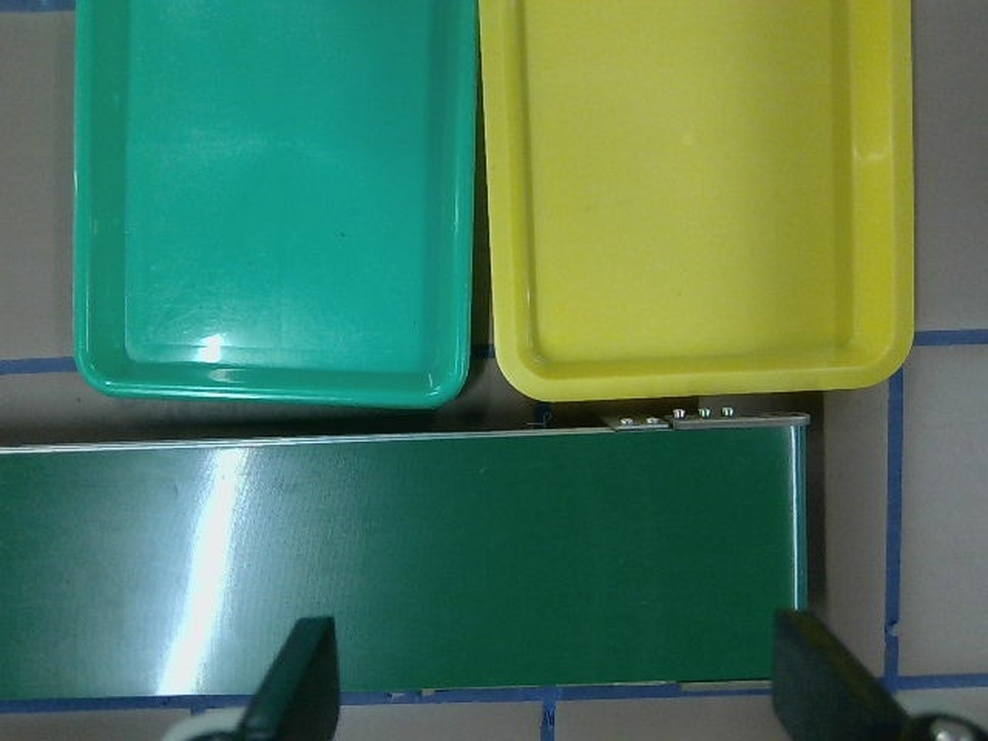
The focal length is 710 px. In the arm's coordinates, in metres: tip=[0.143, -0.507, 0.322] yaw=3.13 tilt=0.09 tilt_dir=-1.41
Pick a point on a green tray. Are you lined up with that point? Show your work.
Green tray: at (275, 150)
Where the gripper would land: (526, 468)
Gap right in the image ≈ -0.161 m
Gap up in the image ≈ 0.203 m
Image right, in the arm's axes = (cos(yaw), sin(yaw)) = (cos(3.13), sin(3.13)) = (-1.000, 0.012)
Image up, in the arm's axes = (-sin(yaw), cos(yaw)) = (-0.012, -1.000)
Move = gap right × image right + gap up × image up = -0.161 × (-1.000, 0.012) + 0.203 × (-0.012, -1.000) = (0.159, -0.205) m
Goal = tip + move = (0.143, -0.507) + (0.159, -0.205) = (0.302, -0.712) m
Length of the move = √(0.159² + (-0.205)²) = 0.259 m
Lined up (within 0.02 m)? 0.259 ≥ 0.02, so no
